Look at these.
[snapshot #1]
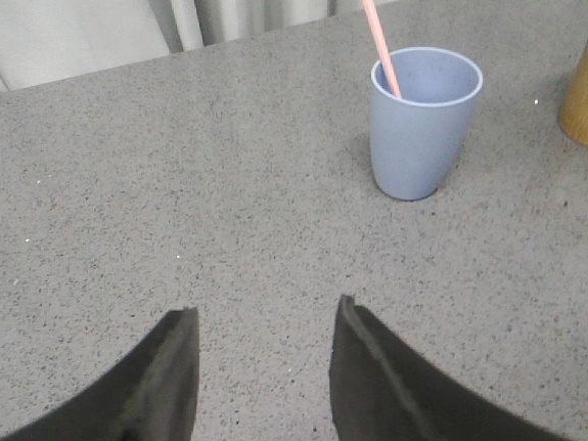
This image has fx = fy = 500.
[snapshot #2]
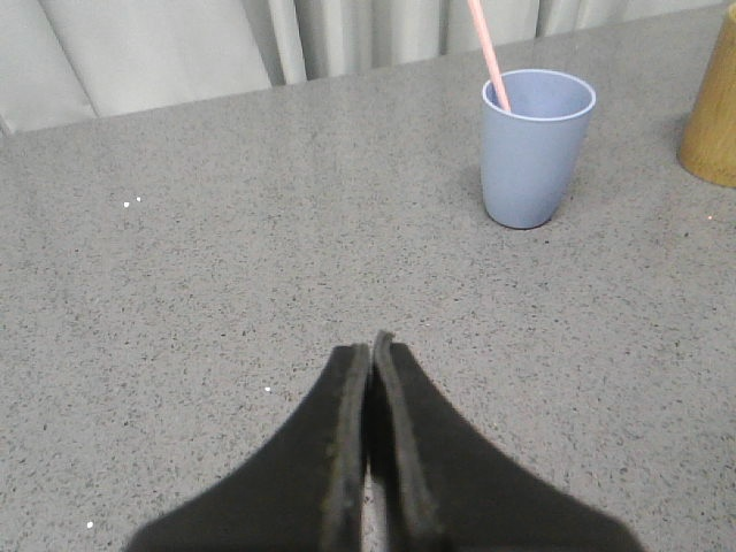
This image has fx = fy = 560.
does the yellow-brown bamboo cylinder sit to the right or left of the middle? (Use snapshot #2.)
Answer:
Right
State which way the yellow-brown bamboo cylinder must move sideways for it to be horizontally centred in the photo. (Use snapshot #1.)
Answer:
Left
